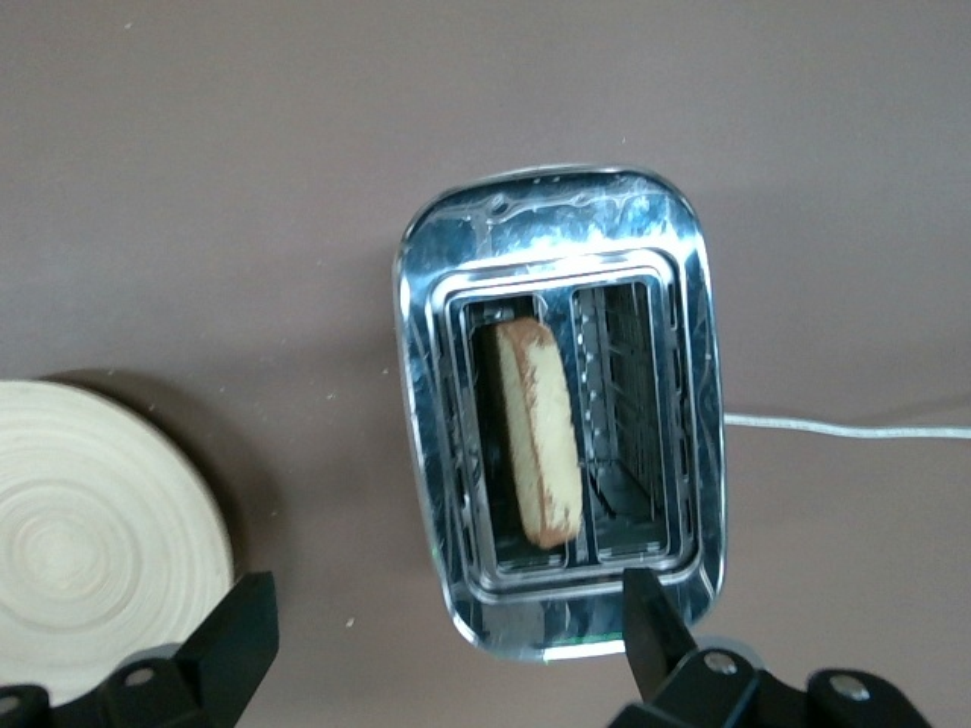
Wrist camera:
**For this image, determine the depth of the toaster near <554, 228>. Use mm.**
272 millimeters, roughly.

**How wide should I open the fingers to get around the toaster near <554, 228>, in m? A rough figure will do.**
It measures about 0.15 meters.

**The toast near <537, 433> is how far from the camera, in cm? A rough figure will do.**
Estimated at 25 centimeters.

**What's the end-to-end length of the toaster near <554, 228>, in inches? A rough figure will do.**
Maybe 10 inches.

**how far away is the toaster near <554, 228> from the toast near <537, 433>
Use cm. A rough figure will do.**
They're about 9 centimeters apart.

